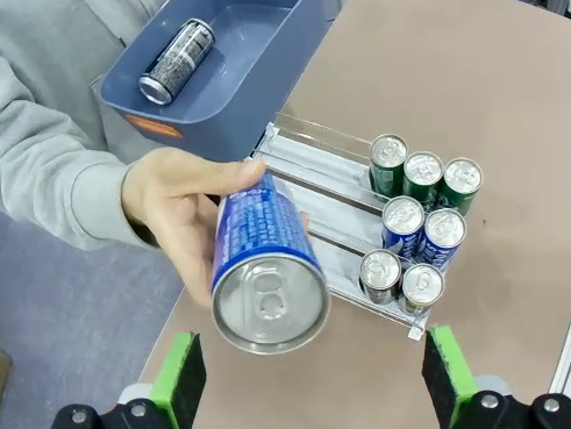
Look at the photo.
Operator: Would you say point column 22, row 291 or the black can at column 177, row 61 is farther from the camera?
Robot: Point column 22, row 291.
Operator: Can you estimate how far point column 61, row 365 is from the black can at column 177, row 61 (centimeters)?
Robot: 164.2 cm.
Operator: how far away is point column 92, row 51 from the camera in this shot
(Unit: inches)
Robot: 20.2 in.
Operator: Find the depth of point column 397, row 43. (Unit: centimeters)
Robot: 78.5 cm.
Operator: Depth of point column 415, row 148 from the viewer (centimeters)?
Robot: 69.0 cm.
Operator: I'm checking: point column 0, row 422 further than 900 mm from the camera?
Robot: Yes.
